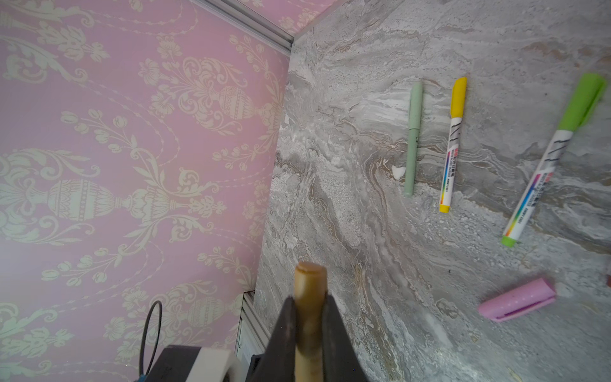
1. At what distance from the camera does the surface at (387, 136) appear? In centimeters, please. Tell me briefly.
Roughly 31.8 cm.
2. How much is the distance from the surface at (147, 12) to the surface at (97, 242)? In centimeters, please. Tell me briefly.
Around 47.7 cm.
3. From where this photo was taken, how far away is the surface at (413, 281)? In centimeters, please. Tell me briefly.
Maybe 26.5 cm.
4. 40 cm: is the surface at (182, 102) farther than that from the camera? Yes or no?
yes
5. What depth would a depth sensor at the camera report for the surface at (97, 242)? In centimeters, please. Tell me briefly.
46.0 cm from the camera.
